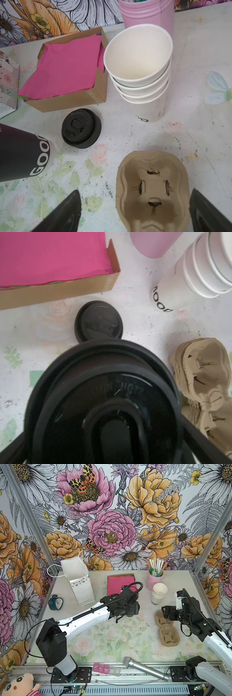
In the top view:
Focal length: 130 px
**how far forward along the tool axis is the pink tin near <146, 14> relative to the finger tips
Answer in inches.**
8.3 inches

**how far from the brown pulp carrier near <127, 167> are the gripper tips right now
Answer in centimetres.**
12.1 centimetres

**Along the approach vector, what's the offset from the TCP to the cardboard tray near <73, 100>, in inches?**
10.3 inches

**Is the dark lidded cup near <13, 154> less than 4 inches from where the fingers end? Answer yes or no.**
No

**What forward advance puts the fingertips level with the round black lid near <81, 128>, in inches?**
7.7 inches

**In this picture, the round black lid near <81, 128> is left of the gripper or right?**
Left

